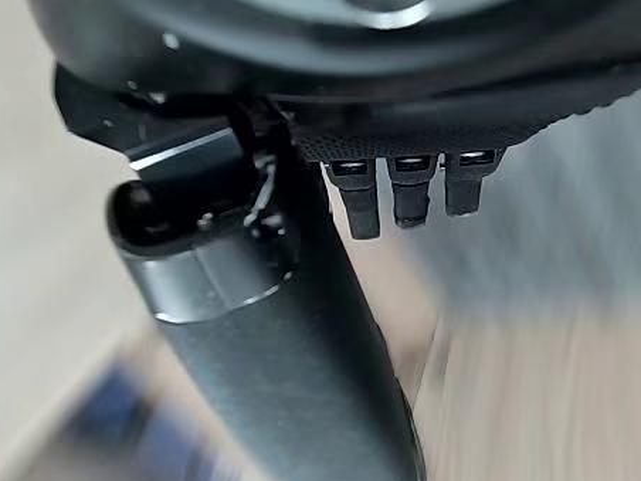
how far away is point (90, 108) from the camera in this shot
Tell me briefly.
Close to 6.2 cm.
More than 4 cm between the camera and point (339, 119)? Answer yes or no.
yes
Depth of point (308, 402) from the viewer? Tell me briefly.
I'd say 6.9 cm.
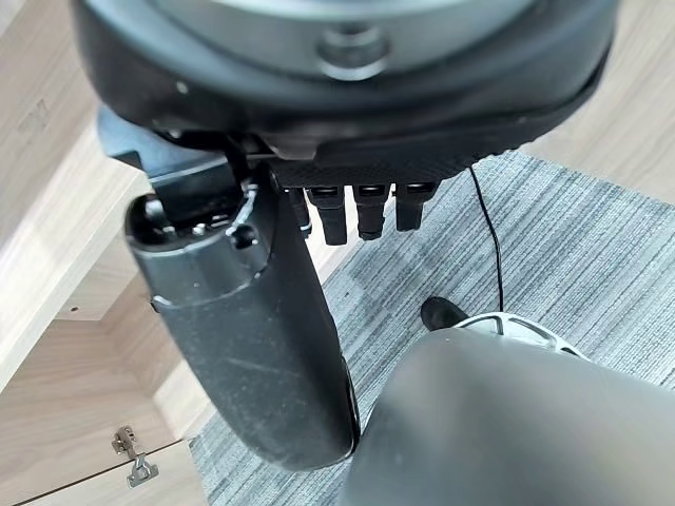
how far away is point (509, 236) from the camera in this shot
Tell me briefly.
Close to 56.8 cm.
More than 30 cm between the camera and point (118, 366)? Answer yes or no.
yes
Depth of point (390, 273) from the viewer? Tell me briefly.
I'd say 62.6 cm.
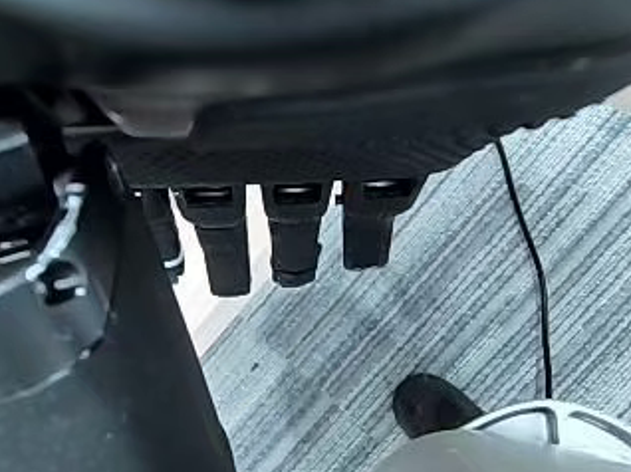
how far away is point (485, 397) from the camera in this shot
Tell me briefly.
Close to 58.2 cm.
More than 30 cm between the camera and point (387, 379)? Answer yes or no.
yes
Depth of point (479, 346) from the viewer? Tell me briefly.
I'd say 59.8 cm.
